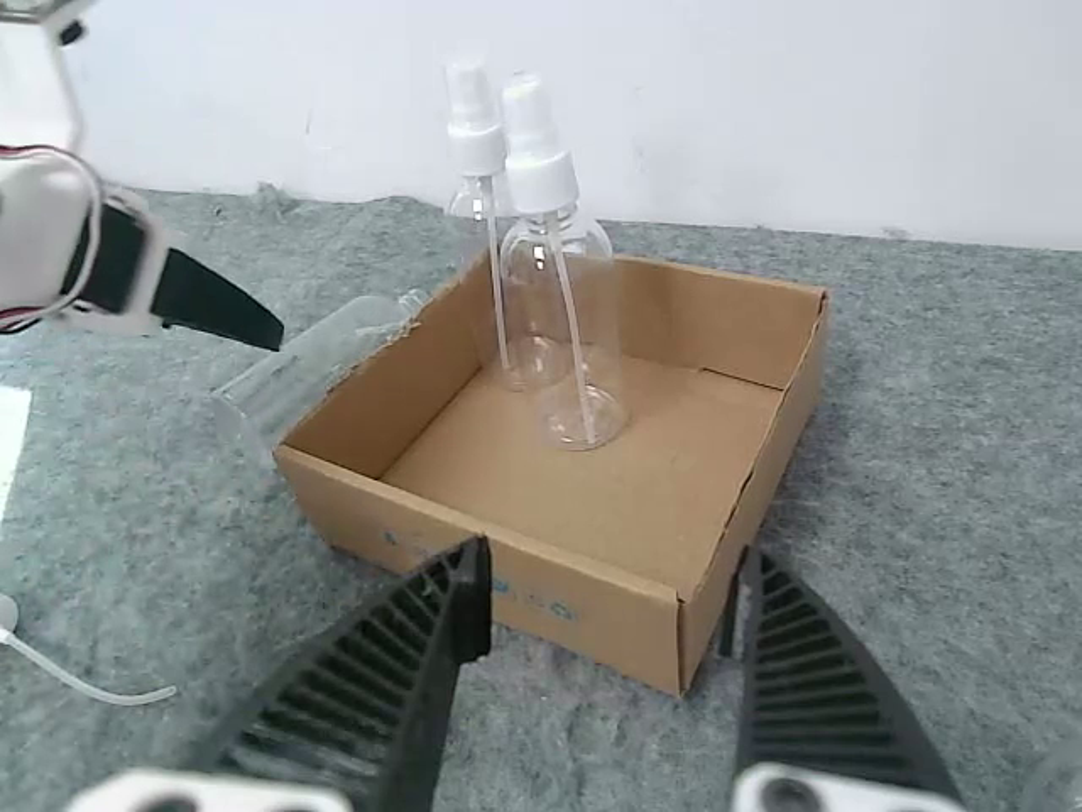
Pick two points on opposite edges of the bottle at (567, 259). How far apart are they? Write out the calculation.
True size ~ 5.5 cm
Opposite edges: (500, 267), (611, 255)
Size in pixels = sqrt((611 - 500)**2 + (267 - 255)**2) = 112 px
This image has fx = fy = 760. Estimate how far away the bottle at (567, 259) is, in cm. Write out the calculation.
Distance = focal length * true size / size in pixels = 760 * 5.5 / 112 = 37.3 cm
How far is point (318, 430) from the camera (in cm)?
35.7
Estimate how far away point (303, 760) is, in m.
0.078
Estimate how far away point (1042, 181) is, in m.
0.481
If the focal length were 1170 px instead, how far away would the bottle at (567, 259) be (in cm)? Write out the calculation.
Distance = focal length * true size / size in pixels = 1170 * 5.5 / 112 = 57.5 cm
